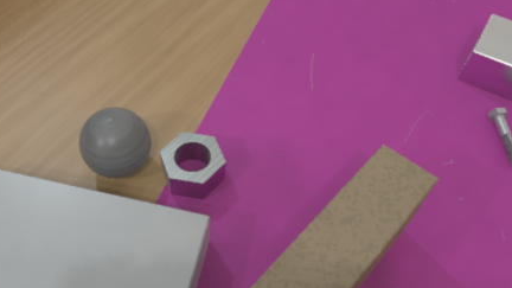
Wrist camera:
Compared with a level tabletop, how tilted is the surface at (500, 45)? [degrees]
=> 0 degrees
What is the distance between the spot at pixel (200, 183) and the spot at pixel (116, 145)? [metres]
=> 0.05m
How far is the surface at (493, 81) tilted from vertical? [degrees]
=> 0 degrees
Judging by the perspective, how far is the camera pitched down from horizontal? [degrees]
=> 52 degrees
